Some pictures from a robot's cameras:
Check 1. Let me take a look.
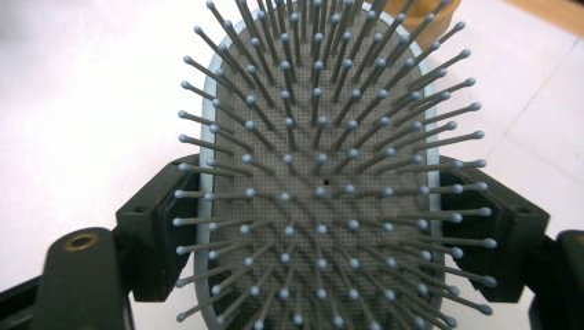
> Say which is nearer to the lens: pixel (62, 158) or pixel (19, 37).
Pixel (62, 158).
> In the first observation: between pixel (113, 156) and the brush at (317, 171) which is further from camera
Pixel (113, 156).
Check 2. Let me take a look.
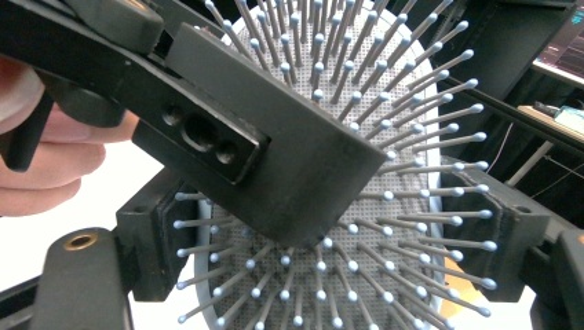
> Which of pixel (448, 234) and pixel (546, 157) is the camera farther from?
Pixel (546, 157).
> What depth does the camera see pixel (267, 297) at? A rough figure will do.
Around 0.08 meters.
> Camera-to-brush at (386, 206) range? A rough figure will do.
Around 0.08 meters.
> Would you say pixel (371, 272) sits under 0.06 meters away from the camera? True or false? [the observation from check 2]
False.
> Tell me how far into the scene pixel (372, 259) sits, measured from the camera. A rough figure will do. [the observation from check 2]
Around 0.08 meters.
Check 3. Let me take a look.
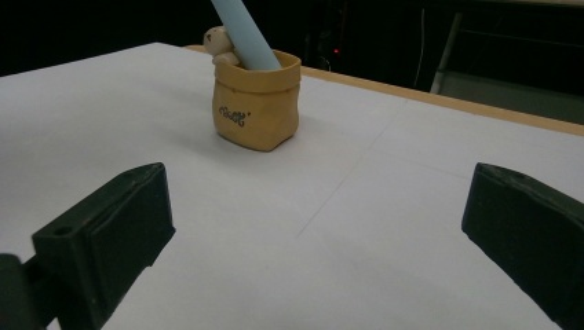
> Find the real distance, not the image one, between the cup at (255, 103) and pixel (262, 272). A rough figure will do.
Around 0.14 meters.
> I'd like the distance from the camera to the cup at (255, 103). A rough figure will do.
Around 0.25 meters.
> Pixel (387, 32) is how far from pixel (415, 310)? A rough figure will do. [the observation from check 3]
Around 1.68 meters.
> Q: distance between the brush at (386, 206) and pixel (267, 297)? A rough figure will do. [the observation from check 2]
Around 0.04 meters.
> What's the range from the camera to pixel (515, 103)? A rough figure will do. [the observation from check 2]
Around 1.59 meters.
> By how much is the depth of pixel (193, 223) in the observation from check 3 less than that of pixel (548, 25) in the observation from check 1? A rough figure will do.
0.07 meters.
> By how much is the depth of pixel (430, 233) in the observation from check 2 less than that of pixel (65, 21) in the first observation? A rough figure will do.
0.16 meters.
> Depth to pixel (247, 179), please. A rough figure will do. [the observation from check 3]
Around 0.25 meters.
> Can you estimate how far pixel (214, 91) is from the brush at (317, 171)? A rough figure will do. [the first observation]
Around 0.04 meters.
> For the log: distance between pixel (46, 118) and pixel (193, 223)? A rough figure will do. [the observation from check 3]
Around 0.25 meters.
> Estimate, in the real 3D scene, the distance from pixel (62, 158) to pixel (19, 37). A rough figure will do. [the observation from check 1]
Around 0.13 meters.
